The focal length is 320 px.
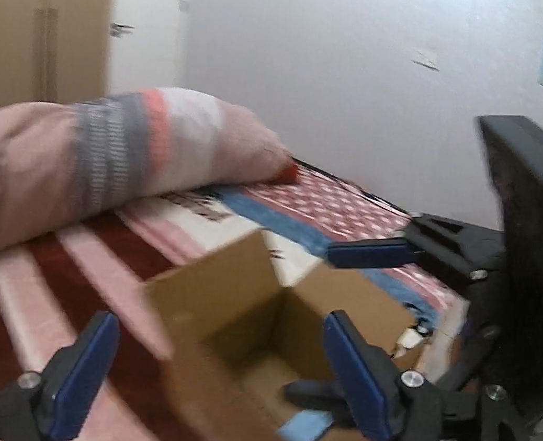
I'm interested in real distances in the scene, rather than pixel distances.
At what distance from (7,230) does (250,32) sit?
2.372m

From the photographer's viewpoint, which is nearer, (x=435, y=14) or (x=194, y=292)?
(x=194, y=292)

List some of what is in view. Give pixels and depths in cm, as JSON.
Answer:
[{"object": "box", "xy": [249, 346], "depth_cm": 35.6}]

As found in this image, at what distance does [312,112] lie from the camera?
2.156m

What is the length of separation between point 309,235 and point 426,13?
5.577ft

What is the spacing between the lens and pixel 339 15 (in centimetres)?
176.9

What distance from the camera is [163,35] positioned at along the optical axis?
2.492 m

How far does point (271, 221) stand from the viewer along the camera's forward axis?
68.4cm

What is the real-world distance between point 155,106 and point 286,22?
191.1 cm

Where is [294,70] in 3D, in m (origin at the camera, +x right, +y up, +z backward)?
(0.193, 1.072, -2.129)

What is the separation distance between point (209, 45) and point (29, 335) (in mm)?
2801

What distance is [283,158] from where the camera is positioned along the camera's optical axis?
2.764 feet

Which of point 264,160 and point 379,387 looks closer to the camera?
point 379,387

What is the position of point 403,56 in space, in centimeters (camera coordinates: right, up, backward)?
(82.5, 96.6, -163.1)

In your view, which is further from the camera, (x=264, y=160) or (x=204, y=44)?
(x=204, y=44)

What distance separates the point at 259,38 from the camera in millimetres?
2197

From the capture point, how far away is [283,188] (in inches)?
32.71

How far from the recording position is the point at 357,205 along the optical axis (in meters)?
0.828
